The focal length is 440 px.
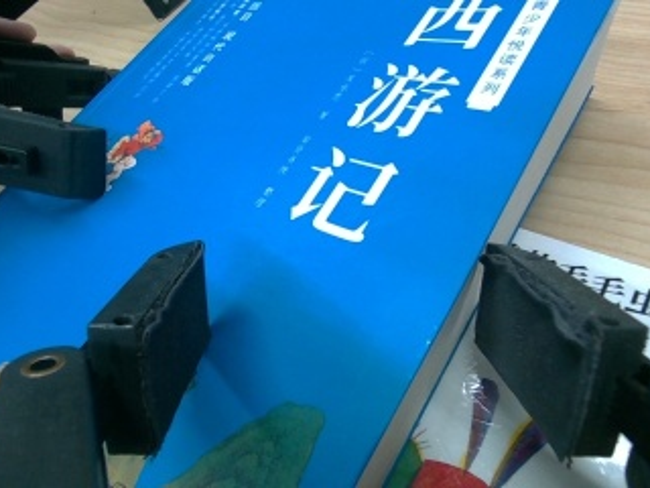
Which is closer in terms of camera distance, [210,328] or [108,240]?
[210,328]

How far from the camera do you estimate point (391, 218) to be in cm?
9.7

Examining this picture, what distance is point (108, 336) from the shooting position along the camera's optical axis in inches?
2.42

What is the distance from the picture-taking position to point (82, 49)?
1.062ft

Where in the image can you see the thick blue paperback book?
(303, 204)

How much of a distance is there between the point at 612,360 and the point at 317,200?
6.6 cm

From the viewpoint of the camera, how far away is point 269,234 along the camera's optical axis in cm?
10.4

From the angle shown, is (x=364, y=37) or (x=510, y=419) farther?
(x=364, y=37)

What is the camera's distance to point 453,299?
0.275 feet

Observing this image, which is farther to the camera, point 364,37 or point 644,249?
point 364,37

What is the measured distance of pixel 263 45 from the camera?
0.555 feet

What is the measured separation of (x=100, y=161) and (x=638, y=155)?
0.551ft

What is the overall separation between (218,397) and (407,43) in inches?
4.42

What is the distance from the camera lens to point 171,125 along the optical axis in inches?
6.11

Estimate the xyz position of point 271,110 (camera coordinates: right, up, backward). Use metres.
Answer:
(-0.018, 0.043, -0.143)

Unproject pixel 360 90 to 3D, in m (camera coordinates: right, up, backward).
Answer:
(0.010, 0.046, -0.131)

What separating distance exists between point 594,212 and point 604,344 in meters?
0.087

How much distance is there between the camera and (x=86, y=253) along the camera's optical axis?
12.5 cm
